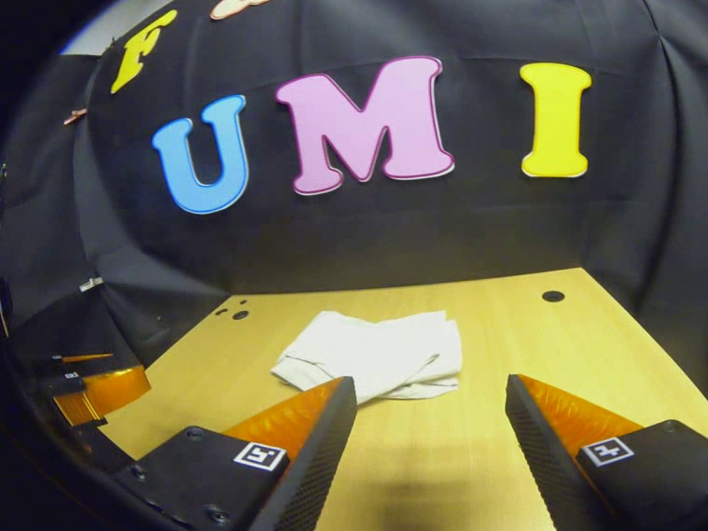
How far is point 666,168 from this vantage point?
370 millimetres

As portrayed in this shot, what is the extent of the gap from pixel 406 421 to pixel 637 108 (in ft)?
2.870

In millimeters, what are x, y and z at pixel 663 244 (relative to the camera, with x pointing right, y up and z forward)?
(730, 51, 423)

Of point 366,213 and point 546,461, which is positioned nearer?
point 546,461

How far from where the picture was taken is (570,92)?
1.306 feet

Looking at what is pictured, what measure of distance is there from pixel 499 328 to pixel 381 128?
52.4 cm

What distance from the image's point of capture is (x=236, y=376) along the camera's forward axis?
57.1cm

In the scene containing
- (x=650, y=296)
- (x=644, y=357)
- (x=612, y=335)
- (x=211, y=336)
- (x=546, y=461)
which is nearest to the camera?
(x=546, y=461)

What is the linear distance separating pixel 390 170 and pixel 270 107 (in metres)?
0.326

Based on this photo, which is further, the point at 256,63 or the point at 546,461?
the point at 256,63

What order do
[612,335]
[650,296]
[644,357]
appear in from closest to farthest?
[644,357]
[612,335]
[650,296]

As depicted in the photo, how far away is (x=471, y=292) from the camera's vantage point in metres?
0.683

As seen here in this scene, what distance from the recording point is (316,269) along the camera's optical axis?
2.669ft

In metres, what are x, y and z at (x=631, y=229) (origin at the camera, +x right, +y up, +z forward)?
(0.678, 0.099, 0.496)

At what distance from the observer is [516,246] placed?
2.123ft

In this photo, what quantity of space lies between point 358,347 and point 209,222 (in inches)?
23.01

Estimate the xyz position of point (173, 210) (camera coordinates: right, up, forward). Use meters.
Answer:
(-0.568, 0.175, 0.780)

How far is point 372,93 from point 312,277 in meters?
0.553

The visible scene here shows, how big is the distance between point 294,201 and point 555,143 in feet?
2.027

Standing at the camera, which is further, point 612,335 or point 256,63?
point 256,63

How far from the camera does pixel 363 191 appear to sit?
650mm

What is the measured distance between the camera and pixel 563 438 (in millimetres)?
68

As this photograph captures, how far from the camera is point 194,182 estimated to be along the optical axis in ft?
2.320
